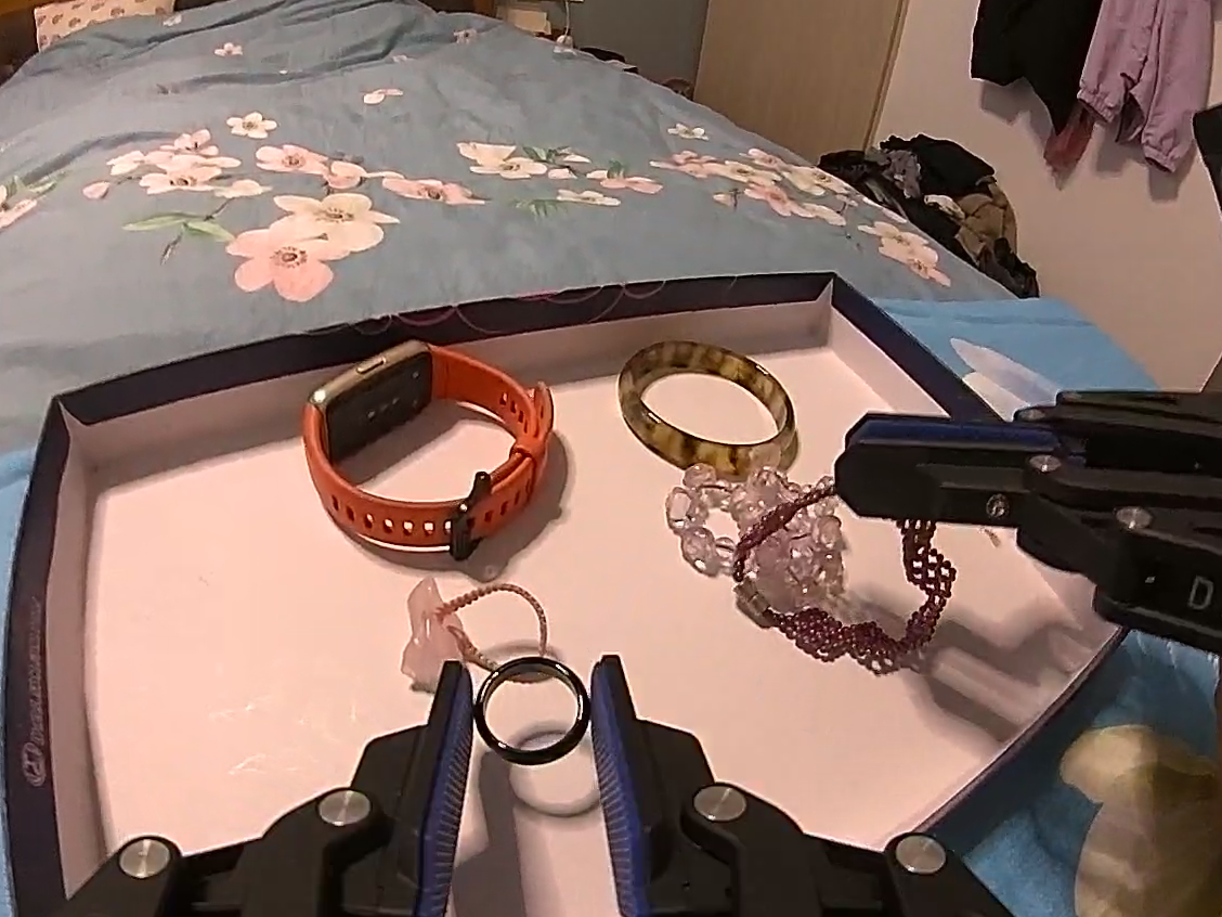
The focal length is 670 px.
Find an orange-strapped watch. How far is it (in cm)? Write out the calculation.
Pixel: (373, 398)
Endpoints: (303, 422), (542, 473)
Size in pixels = √((542 − 303)² + (473 − 422)²) = 244 px
Physical size ≈ 6.5 cm
Distance = focal length × physical size ÷ size in pixels = 670 × 6.5 ÷ 244 = 17.8 cm
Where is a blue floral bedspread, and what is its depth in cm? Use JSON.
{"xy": [301, 154], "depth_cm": 59.1}
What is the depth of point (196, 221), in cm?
39.0
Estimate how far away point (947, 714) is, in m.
0.15
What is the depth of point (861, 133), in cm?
156.9
